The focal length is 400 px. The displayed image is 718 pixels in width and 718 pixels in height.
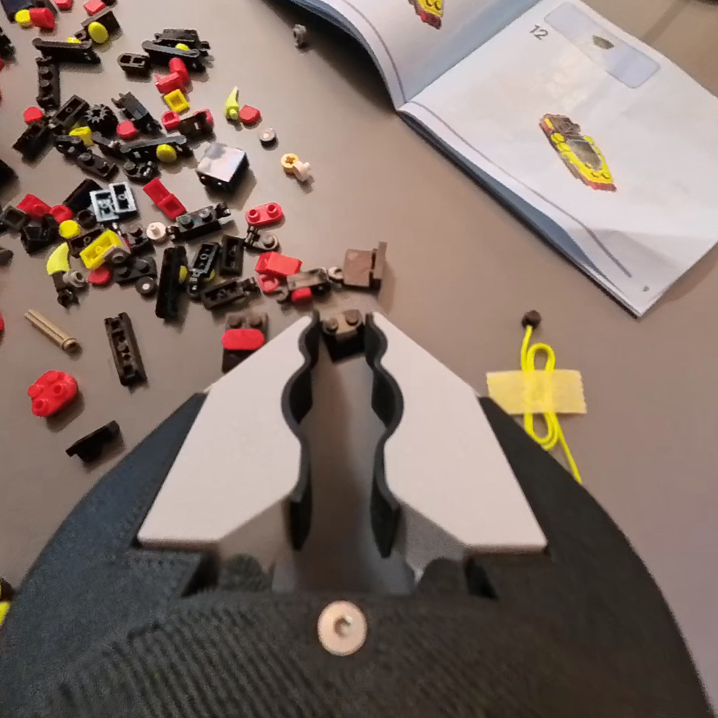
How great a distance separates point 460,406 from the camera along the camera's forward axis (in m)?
0.092

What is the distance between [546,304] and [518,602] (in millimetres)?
126

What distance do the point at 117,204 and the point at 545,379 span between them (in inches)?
7.35

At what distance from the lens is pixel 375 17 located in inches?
6.54

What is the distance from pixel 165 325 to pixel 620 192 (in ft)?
0.628

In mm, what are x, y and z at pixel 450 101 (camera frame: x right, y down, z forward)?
(40, -115, 177)

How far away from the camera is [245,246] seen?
0.164m

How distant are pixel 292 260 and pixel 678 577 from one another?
17.1 centimetres

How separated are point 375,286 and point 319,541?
9.6 centimetres

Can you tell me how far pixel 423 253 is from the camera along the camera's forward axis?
0.164m

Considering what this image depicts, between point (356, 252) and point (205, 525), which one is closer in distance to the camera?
point (205, 525)

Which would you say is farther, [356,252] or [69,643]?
[356,252]

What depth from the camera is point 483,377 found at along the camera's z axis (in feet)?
0.497

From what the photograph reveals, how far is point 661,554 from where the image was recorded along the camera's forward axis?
136 millimetres

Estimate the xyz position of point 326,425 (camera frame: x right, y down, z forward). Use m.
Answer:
(-0.012, 0.024, 0.147)

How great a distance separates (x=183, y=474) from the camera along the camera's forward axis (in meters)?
0.073

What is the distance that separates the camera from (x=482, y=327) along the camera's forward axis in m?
0.156

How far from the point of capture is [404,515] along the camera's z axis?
0.071 metres

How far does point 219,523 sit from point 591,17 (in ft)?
0.851

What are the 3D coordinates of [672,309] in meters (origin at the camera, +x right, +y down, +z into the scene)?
(0.120, -0.019, 0.158)
